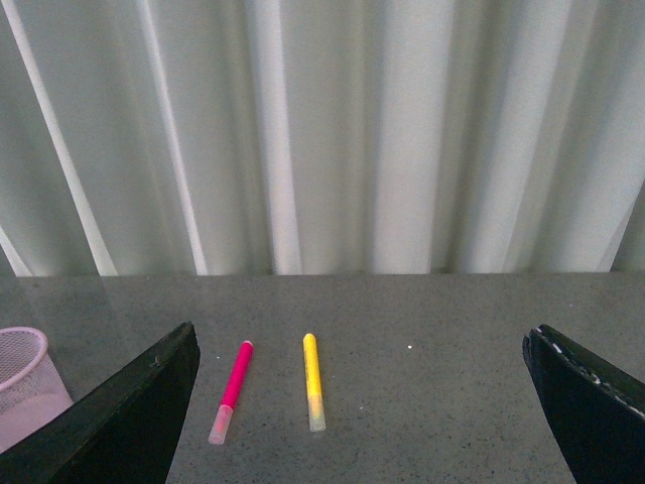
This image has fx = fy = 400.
which direction should the robot hand go, and how much, to face the pink pen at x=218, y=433 straight on
In mm, please. Answer: 113 millimetres left; 290 millimetres down
Need the left-right offset of the yellow marker wrt the fingertips. In mm, please. Answer: 21 millimetres left
How far do you have to raise or lower the gripper, in its own frame, to point straight at the yellow marker, in mm? Answer: 283 millimetres down
How far must you still advance to be level with the yellow marker, in mm? Answer: Approx. 248 millimetres
How much does the wrist need to advance for the fingertips to be even with the pink pen, in mm? Answer: Approx. 175 millimetres
